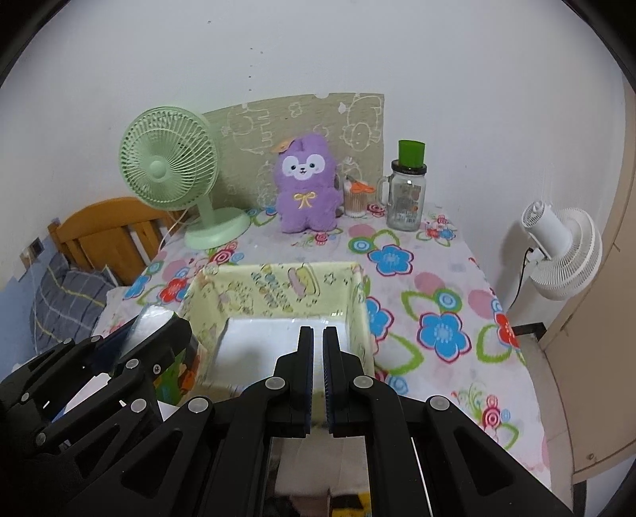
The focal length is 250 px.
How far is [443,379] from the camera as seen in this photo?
0.245 metres

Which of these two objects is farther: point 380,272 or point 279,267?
point 380,272

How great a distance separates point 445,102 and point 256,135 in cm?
46.4

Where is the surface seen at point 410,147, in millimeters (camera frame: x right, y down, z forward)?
(173, -230, 383)

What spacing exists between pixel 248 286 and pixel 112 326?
12.42 inches

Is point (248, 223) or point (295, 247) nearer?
point (295, 247)

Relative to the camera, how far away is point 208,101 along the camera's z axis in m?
0.446

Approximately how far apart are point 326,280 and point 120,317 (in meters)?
0.399

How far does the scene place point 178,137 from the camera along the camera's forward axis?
31.4 cm

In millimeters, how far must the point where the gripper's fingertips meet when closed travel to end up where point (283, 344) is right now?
185

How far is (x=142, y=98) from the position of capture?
0.409 meters

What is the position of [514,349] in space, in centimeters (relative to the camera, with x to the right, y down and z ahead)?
(28.3, 10.9, 25.1)

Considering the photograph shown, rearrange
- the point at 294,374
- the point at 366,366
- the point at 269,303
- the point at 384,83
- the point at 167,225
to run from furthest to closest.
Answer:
the point at 167,225
the point at 384,83
the point at 269,303
the point at 366,366
the point at 294,374

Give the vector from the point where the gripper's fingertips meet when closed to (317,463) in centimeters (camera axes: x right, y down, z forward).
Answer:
(0.0, 15.2, 6.0)

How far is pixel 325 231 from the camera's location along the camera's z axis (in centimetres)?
50.7

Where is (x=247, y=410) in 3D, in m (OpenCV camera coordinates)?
(-0.021, 0.041, 0.064)

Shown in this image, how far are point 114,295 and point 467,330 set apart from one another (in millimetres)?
885

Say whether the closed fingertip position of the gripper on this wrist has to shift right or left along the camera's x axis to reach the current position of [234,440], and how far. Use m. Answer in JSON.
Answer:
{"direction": "left", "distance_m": 0.023}

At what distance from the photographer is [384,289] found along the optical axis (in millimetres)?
368

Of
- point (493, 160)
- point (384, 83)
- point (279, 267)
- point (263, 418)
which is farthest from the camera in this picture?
point (493, 160)

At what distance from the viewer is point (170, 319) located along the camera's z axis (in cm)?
11.5

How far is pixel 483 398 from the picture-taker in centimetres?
21.3

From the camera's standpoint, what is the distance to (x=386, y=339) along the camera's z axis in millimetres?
300

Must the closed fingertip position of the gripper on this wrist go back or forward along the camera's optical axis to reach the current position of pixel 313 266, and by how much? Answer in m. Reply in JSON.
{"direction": "forward", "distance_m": 0.143}

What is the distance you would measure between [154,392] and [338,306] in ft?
0.803

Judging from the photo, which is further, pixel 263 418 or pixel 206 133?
pixel 206 133

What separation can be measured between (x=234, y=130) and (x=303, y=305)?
473mm
